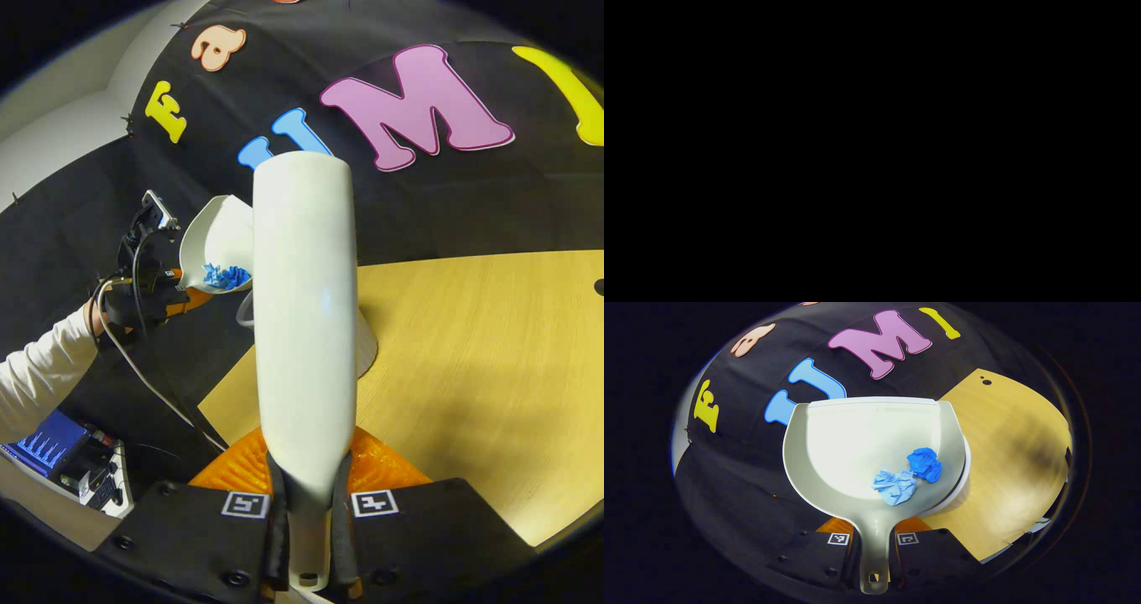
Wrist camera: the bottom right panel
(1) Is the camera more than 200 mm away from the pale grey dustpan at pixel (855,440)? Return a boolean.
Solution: False
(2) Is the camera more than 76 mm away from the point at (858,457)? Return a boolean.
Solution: True
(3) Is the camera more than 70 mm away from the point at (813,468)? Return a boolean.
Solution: True
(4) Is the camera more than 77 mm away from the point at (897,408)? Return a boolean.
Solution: True
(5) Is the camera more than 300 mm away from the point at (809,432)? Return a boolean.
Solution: False
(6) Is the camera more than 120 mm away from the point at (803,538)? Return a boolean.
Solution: False
